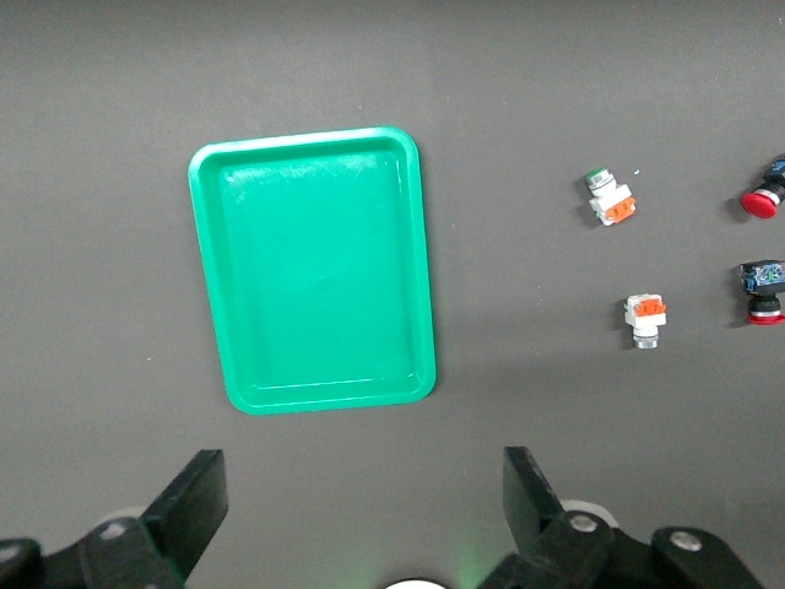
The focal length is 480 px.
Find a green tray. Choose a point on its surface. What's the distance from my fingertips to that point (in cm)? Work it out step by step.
Where the fingertips would meet: at (366, 479), depth ≈ 16.4 cm
Green tray: at (312, 223), depth ≈ 57.6 cm
Ahead = object depth - fingertip depth = 57.6 - 16.4 = 41.2 cm
Right of the fingertips ≈ -9.1 cm
Down from the fingertips ≈ -15.4 cm
Total distance = √(ahead² + right² + down²) = √(41.2² + (-9.1)² + (-15.4)²) = 44.9 cm
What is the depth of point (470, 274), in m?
0.591
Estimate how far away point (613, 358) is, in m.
0.615
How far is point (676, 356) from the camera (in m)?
0.614
